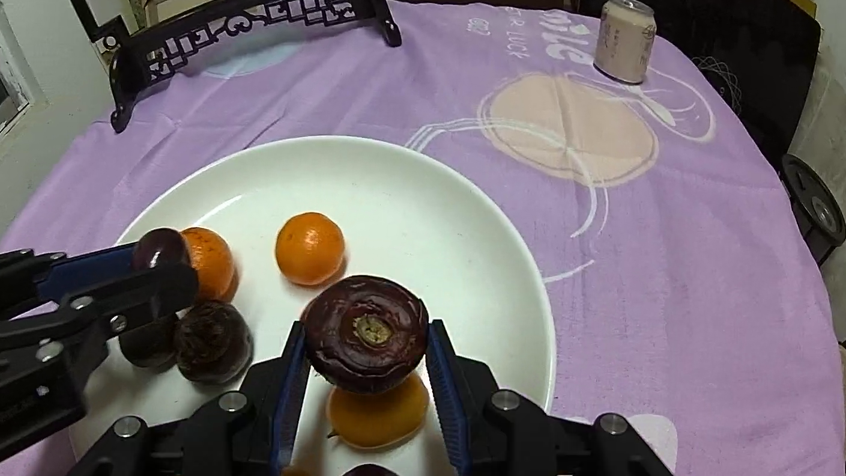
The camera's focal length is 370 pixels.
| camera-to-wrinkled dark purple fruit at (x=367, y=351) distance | 106 millimetres. |
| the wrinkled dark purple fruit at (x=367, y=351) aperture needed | 38 millimetres. |
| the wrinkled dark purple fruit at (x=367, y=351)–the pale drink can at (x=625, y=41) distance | 390 millimetres. |
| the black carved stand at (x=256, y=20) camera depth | 405 millimetres. |
